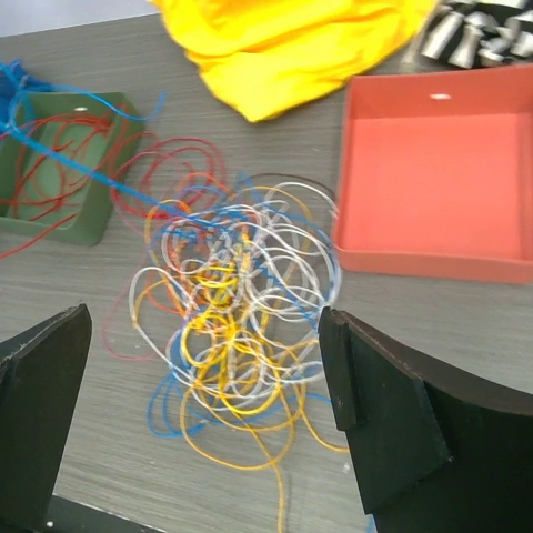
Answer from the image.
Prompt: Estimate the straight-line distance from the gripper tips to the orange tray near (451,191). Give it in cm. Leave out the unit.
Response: 40.2

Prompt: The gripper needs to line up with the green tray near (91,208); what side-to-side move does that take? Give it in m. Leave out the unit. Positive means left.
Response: +0.148

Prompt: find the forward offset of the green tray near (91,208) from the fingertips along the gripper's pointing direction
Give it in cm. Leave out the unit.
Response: 31.7

